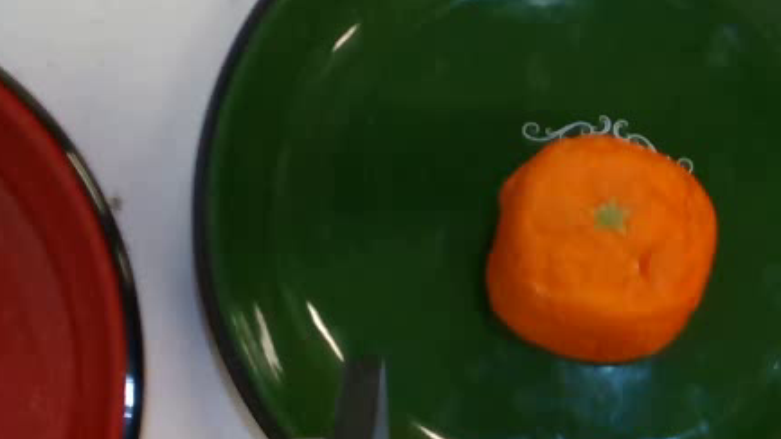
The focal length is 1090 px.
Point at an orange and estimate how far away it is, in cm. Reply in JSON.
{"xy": [598, 267], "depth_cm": 28.6}
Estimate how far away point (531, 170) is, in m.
0.303
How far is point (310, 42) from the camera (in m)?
0.341
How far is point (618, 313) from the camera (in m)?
0.285
